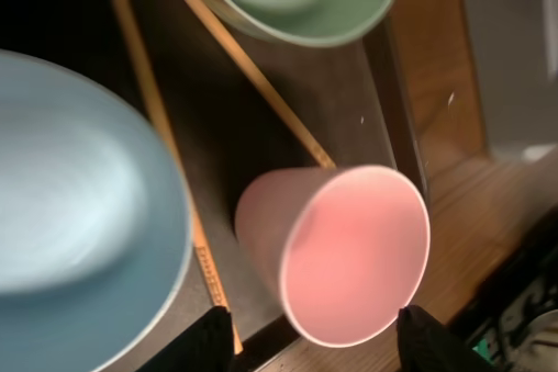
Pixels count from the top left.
Are my fingertips within 0.23 meters of the light blue bowl at (42, 336)? Answer in JSON. Answer: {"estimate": true}
